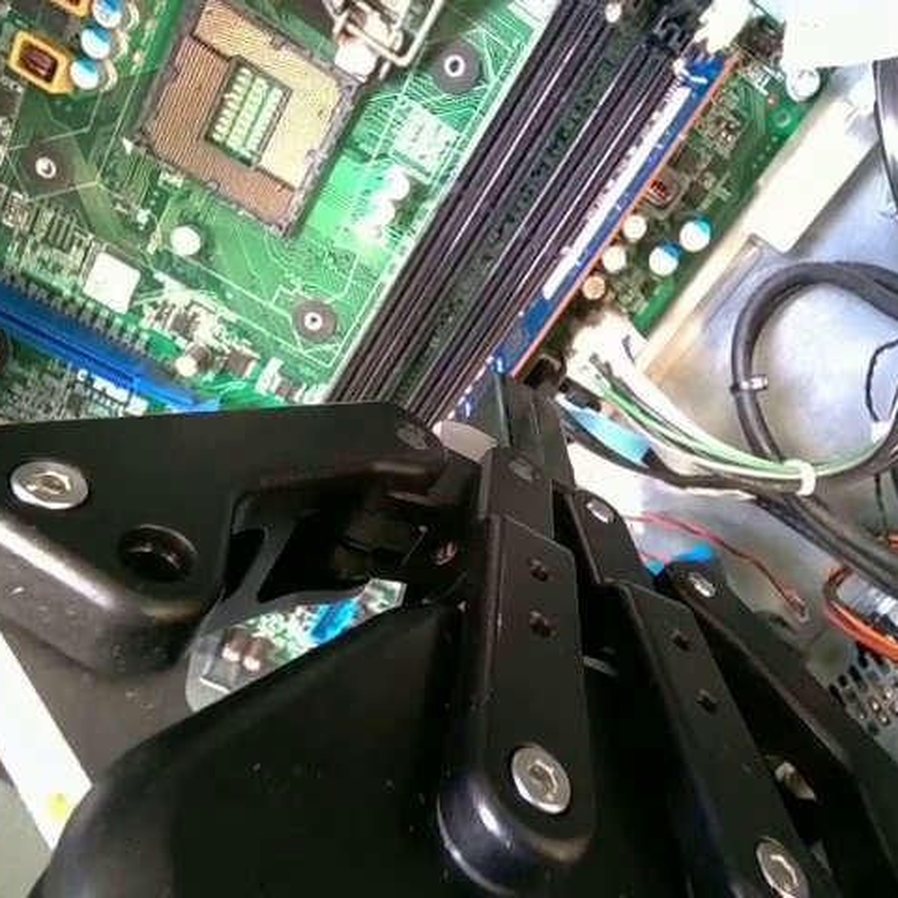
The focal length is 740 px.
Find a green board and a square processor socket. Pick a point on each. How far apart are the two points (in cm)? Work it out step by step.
Green board: pixel (86, 232), depth ≈ 19.3 cm
Square processor socket: pixel (246, 113), depth ≈ 18.1 cm
Offset in the image plane ≈ 5.3 cm
Depth offset = 19.3 - 18.1 = 1.2 cm
Straight-line distance = √(offset in the image plane² + depth offset²) = √(5.3² + 1.2²) = 5.4 cm
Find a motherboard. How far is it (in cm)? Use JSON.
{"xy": [161, 204], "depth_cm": 19.1}
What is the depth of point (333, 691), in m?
0.070
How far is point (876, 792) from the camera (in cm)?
8.6
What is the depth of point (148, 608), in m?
0.064
